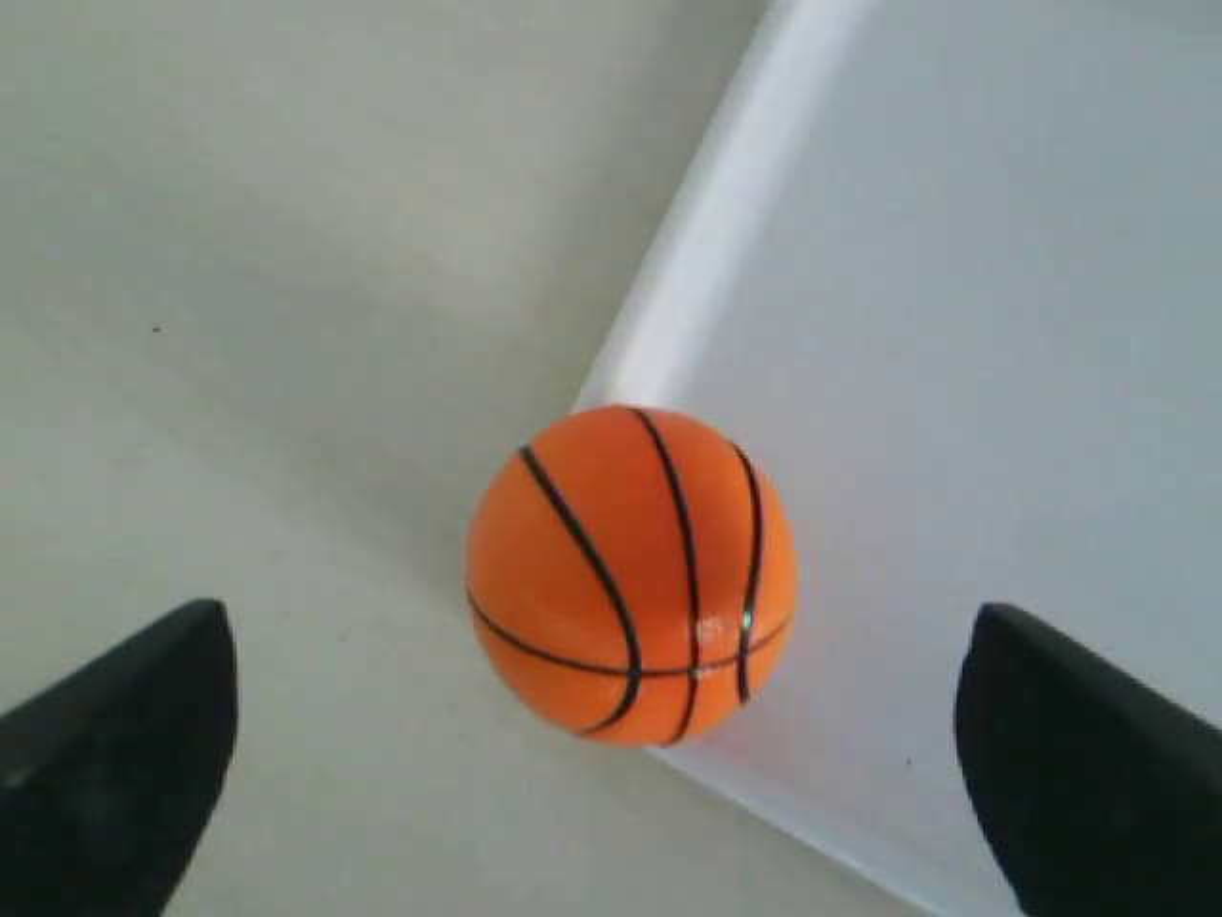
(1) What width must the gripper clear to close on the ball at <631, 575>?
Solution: 54 mm
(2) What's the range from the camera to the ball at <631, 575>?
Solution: 142 mm
